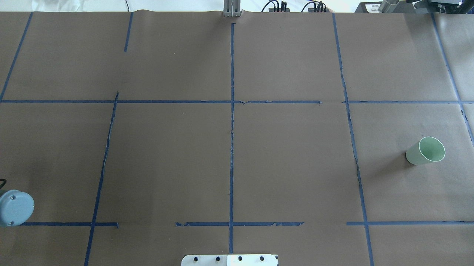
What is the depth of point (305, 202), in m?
0.782
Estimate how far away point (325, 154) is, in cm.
83.0
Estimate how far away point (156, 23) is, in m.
1.021
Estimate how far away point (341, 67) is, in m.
0.946
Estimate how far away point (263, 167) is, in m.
0.819
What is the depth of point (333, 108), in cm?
89.1
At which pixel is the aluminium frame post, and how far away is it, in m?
(231, 8), 0.991 m
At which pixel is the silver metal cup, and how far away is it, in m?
(386, 6), 1.077 m
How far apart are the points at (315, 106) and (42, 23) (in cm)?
110.3
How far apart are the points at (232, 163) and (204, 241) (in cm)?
24.1
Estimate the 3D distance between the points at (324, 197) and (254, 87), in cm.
43.5
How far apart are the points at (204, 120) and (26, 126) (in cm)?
58.7
